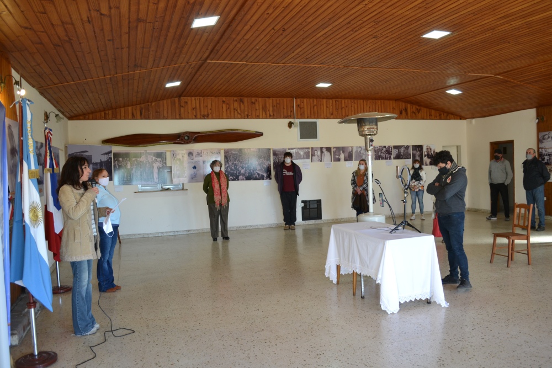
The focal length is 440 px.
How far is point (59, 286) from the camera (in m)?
5.113
